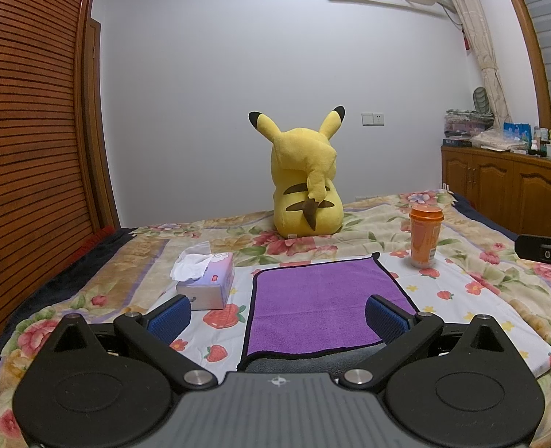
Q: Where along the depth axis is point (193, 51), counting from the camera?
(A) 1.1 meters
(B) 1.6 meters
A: (B)
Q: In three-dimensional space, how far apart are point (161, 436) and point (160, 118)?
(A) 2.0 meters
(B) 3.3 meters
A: (A)
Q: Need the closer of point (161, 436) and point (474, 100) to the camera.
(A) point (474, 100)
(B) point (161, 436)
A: (B)
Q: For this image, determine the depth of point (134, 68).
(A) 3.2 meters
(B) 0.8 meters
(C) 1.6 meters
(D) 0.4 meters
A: (C)
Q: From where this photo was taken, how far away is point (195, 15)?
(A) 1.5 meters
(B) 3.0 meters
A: (A)
